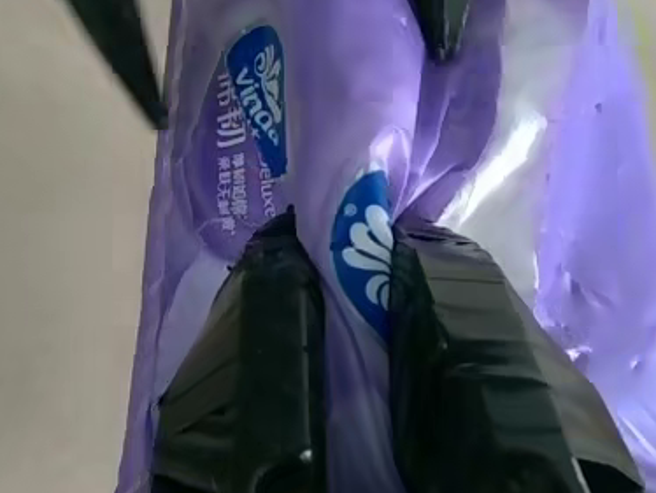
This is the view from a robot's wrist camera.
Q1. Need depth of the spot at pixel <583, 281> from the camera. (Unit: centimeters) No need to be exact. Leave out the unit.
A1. 11

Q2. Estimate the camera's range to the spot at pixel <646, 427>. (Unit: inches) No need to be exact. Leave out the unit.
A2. 4

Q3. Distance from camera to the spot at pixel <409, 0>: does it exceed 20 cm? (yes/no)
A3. No.

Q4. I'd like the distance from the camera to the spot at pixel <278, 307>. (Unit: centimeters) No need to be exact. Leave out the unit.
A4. 7

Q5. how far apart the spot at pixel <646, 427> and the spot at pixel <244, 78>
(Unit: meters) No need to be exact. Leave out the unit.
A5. 0.08

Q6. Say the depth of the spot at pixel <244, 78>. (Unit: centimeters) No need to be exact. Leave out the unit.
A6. 11

